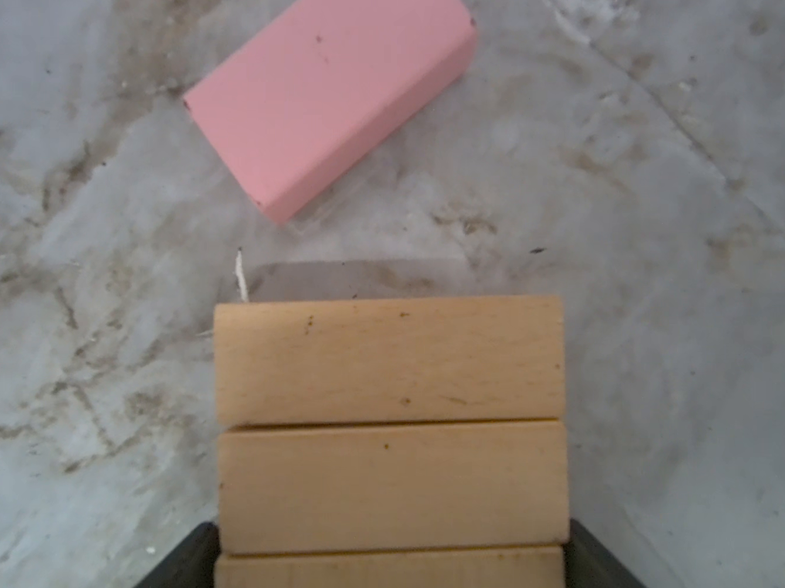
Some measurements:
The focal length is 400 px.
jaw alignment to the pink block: left 0.2 centimetres; up 9.8 centimetres
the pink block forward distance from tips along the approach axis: 3.9 centimetres
